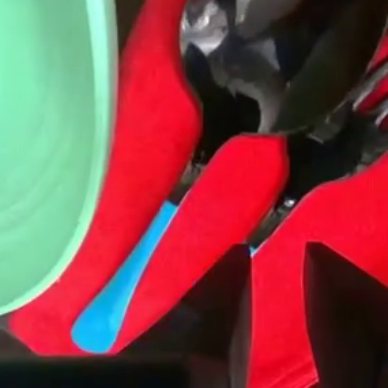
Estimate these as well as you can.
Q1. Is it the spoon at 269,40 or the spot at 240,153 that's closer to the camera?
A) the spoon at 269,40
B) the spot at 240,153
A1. A)

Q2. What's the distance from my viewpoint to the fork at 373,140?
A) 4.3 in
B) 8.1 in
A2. A)

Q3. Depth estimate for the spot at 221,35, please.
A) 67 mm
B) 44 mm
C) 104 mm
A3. C)

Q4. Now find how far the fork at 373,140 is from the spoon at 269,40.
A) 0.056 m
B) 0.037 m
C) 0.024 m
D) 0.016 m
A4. B)

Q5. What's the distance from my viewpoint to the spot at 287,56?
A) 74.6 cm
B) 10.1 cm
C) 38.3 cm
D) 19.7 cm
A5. B)

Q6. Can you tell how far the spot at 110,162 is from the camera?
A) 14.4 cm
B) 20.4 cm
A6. A)

